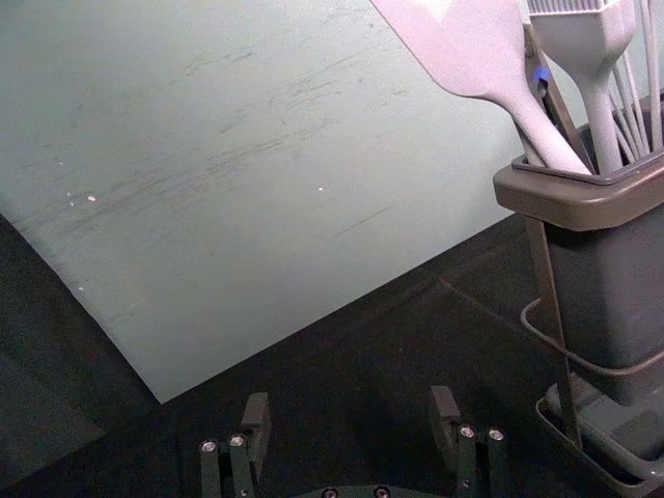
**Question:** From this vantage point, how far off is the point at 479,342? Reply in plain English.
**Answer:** Along the camera's viewing axis, the point at 479,342 is 0.393 meters out.

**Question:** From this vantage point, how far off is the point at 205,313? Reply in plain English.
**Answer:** Along the camera's viewing axis, the point at 205,313 is 0.712 meters out.

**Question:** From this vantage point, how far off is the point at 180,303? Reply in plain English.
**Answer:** Along the camera's viewing axis, the point at 180,303 is 0.691 meters out.

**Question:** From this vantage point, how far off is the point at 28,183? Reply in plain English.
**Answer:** Along the camera's viewing axis, the point at 28,183 is 0.564 meters out.

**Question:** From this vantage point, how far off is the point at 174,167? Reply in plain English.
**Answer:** Along the camera's viewing axis, the point at 174,167 is 0.619 meters out.

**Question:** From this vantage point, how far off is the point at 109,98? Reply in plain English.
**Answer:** Along the camera's viewing axis, the point at 109,98 is 0.562 meters out.

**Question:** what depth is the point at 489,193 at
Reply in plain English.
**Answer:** Measured from the camera, the point at 489,193 is 0.830 meters away.

